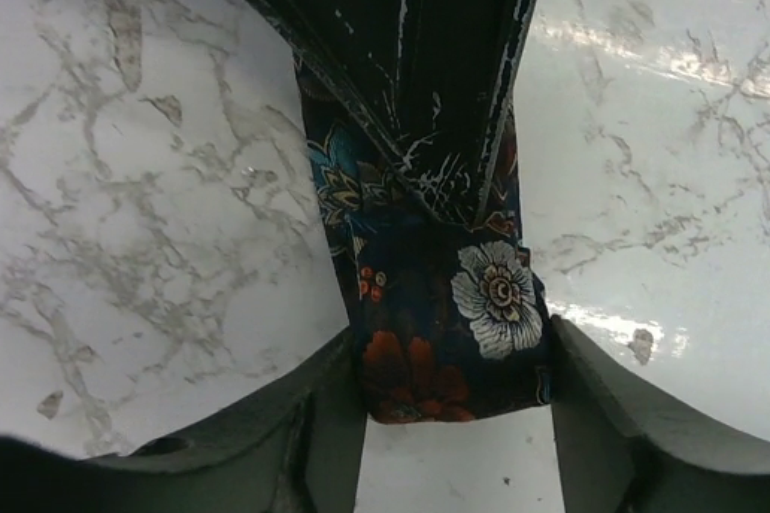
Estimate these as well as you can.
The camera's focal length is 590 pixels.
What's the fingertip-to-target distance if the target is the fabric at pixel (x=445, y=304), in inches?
1.0

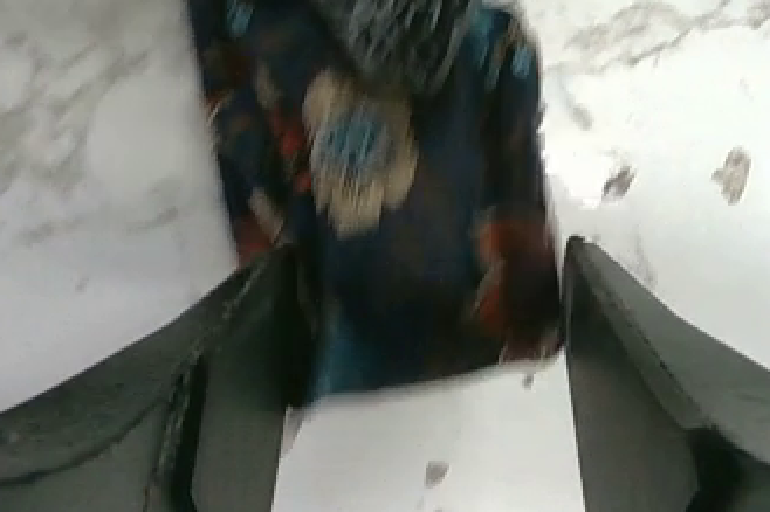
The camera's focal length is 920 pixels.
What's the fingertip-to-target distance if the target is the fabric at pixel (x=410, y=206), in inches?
0.6

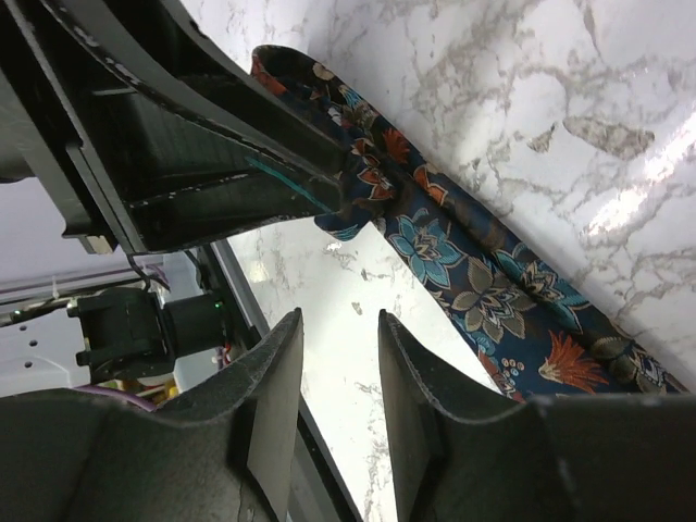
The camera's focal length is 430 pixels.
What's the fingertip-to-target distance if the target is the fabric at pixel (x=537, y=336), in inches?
2.7

